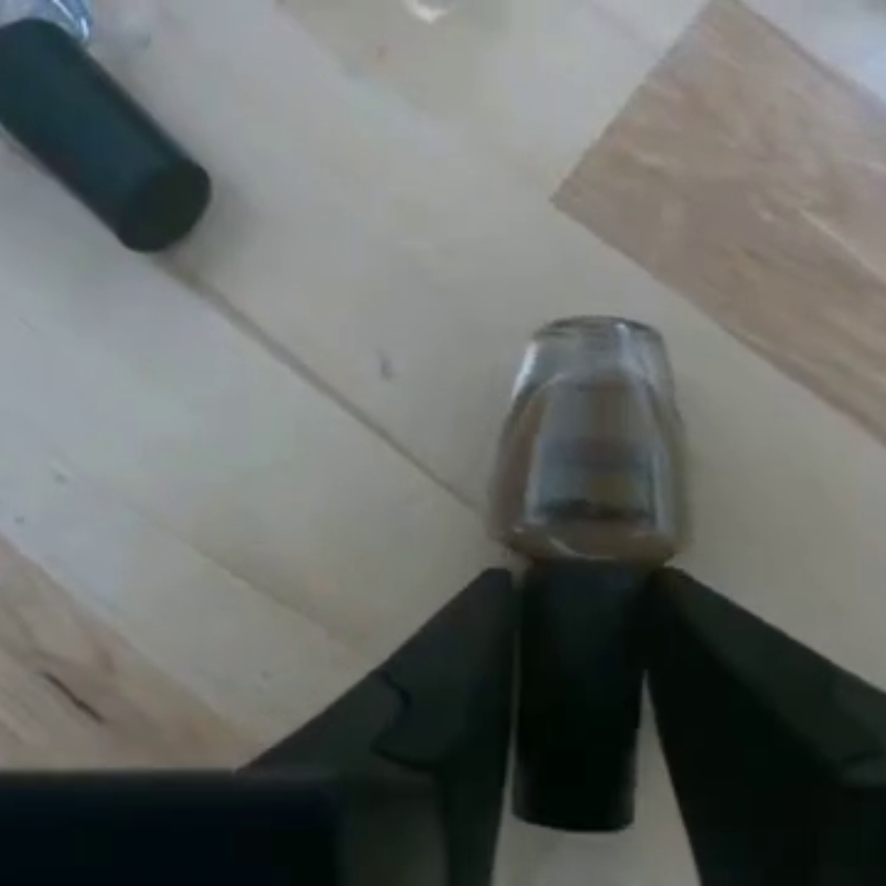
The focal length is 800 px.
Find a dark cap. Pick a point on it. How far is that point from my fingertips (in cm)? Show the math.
Where the fingertips would meet: at (586, 590), depth ≈ 11.0 cm
Dark cap: at (60, 107), depth ≈ 10.8 cm
Ahead = object depth − fingertip depth = 10.8 − 11.0 = -0.2 cm
Right of the fingertips ≈ -7.2 cm
Down from the fingertips ≈ -6.6 cm
Straight-line distance = √(ahead² + right² + down²) = √((-0.2)² + (-7.2)² + (-6.6)²) = 9.8 cm
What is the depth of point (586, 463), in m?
0.093
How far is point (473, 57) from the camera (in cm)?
12.2
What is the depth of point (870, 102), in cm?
12.2
